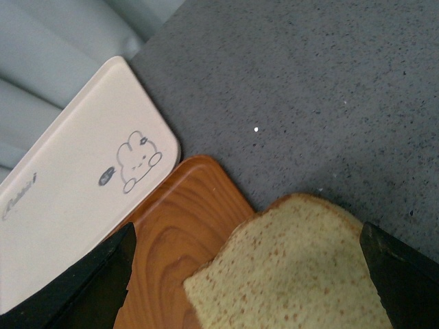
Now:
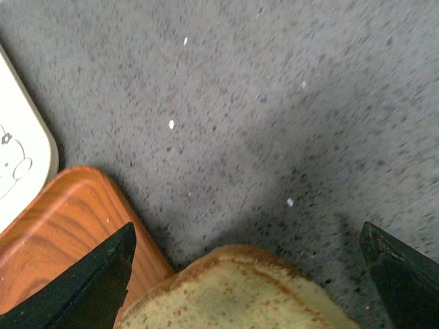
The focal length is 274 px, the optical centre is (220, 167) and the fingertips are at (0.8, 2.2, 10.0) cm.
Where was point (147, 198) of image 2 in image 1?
[239, 175]
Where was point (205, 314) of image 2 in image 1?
[282, 225]
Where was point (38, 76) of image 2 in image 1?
[163, 101]
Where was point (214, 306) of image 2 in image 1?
[288, 219]
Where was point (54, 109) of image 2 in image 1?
[175, 121]
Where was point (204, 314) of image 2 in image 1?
[282, 225]
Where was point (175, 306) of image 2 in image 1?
[265, 222]
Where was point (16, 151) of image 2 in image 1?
[150, 148]
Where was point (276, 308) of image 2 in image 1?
[322, 217]
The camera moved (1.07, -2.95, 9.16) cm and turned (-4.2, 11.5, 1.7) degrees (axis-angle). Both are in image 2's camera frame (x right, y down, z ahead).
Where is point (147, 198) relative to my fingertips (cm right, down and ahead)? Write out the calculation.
Match in image 1: (239, 175)
Lens distortion: small
With the camera's turn undone = (239, 175) rotated by (4.2, -11.5, -1.7) degrees = (184, 155)
Shift in y = 155 − 198 = -43 px
Pixels from centre = 155 − 167 = -12 px
Depth = (focal length × move down − pixels from centre × move ahead) ÷ shift = (274 × (-2.95) − (-12) × 9.16) ÷ (-43) = (-808.3 − (-109.92)) ÷ (-43) = -698.38 ÷ (-43) = 16.2 cm
Right of the camera = (x − centre x) × depth ÷ focal length = (147 − 220) × 16.2 ÷ 274 = -4.3 cm
Down from the camera = (y − centre y) × depth ÷ focal length = (198 − 167) × 16.2 ÷ 274 = 1.8 cm
Offset = (right, down, depth) − fingertips = (-4.3, 1.8, 16.2) − (0.8, 2.2, 10.0) = (-5.1, -0.4, 6.2) cm
Between the fingers? no
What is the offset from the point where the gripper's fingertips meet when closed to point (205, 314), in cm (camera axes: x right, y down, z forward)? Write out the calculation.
Match in image 1: (282, 225)
Lens distortion: small
With the camera's turn undone = (282, 225) rotated by (4.2, -11.5, -1.7) degrees = (227, 202)
Shift in y = 202 − 314 = -112 px
Pixels from centre = 202 − 167 = 35 px
Depth = (focal length × move down − pixels from centre × move ahead) ÷ shift = (274 × (-2.95) − 35 × 9.16) ÷ (-112) = (-808.3 − 320.6) ÷ (-112) = -1128.9 ÷ (-112) = 10.1 cm
Right of the camera = (x − centre x) × depth ÷ focal length = (205 − 220) × 10.1 ÷ 274 = -0.6 cm
Down from the camera = (y − centre y) × depth ÷ focal length = (314 − 167) × 10.1 ÷ 274 = 5.4 cm
Offset = (right, down, depth) − fingertips = (-0.6, 5.4, 10.1) − (0.8, 2.2, 10.0) = (-1.4, 3.2, 0.1) cm
Between the fingers? no
